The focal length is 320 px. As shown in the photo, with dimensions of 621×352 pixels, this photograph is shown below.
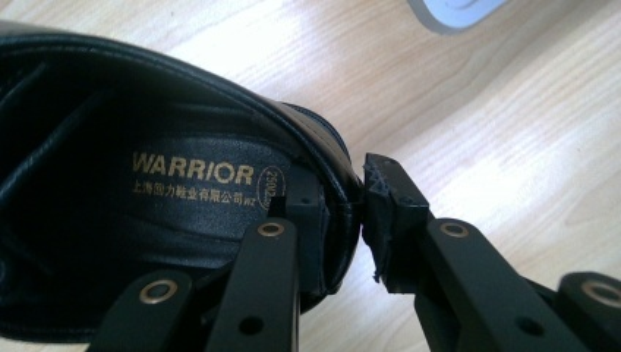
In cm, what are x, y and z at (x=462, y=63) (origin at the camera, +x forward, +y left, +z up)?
(18.4, -8.8, 6.5)

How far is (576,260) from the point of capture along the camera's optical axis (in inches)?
8.51

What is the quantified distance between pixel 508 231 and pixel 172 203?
0.20m

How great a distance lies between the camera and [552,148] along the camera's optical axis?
201mm

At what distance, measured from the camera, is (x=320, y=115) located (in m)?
0.18

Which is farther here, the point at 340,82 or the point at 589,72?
the point at 589,72

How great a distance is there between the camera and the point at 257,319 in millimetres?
52

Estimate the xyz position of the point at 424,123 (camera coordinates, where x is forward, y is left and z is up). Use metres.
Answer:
(0.186, -0.066, 0.031)

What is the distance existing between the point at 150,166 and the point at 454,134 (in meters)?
0.17

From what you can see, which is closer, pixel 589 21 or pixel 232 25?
pixel 232 25

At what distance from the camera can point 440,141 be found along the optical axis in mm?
189

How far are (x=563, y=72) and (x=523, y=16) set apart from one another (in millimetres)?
43

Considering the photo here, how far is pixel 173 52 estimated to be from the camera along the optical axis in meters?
0.16

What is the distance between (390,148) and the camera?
0.608 feet

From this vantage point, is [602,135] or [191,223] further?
[602,135]

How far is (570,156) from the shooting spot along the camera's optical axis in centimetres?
20.3

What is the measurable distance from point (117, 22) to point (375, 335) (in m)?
0.23

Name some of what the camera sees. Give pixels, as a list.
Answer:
- black leather shoe [148, 167]
